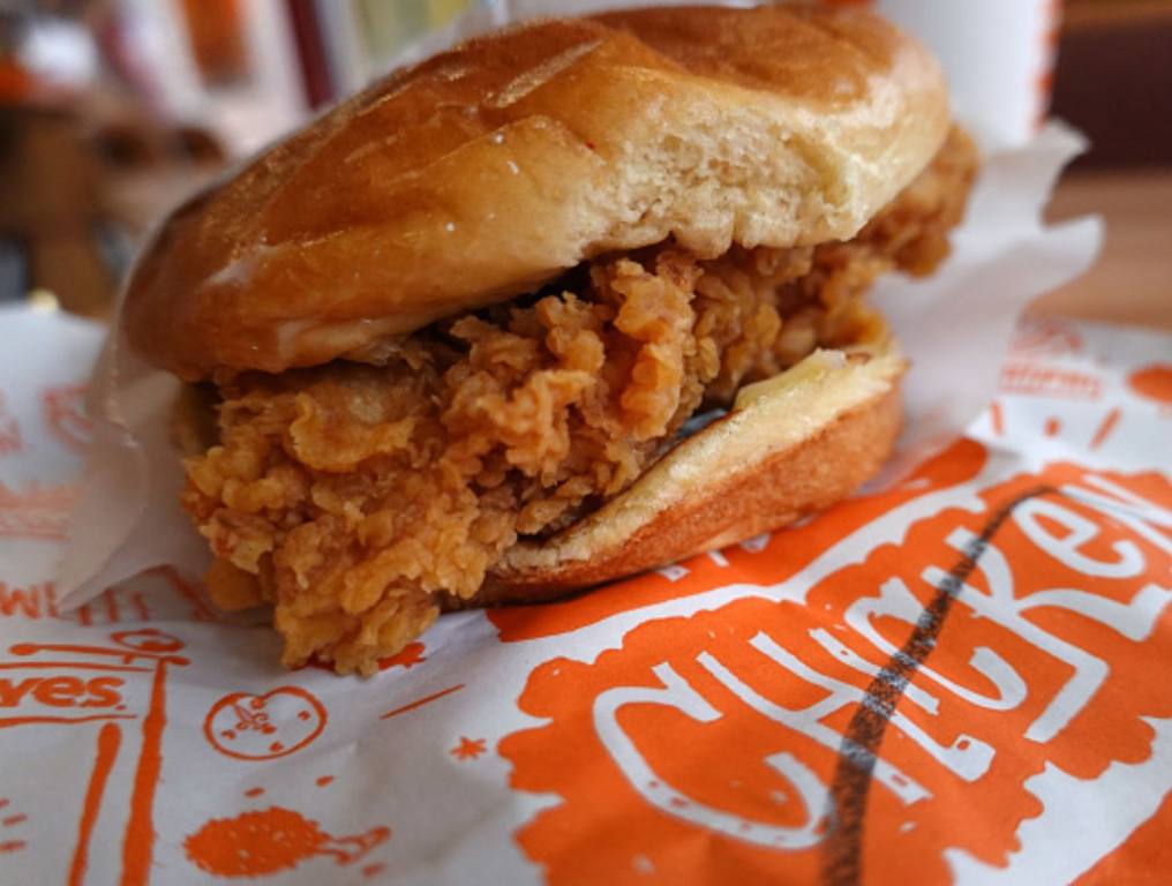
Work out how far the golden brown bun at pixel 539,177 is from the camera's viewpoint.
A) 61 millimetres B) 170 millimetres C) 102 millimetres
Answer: B
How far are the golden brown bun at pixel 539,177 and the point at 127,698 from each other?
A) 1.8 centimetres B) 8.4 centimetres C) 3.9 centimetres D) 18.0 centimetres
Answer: B
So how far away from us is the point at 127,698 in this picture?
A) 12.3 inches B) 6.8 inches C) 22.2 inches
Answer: B
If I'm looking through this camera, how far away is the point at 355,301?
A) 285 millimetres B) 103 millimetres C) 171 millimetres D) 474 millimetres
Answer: C
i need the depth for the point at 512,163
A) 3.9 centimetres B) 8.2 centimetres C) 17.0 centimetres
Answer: C
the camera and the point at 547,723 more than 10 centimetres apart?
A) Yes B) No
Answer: A
